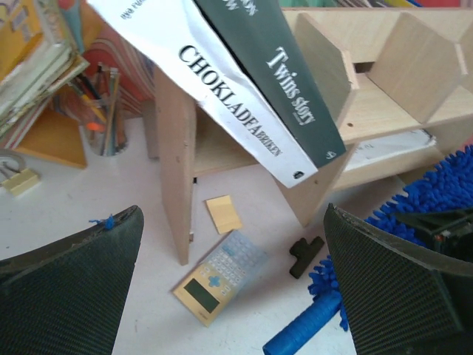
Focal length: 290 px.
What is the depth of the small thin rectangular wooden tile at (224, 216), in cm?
60.4
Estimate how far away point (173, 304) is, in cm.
46.3
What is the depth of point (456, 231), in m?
0.34
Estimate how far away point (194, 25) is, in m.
0.15
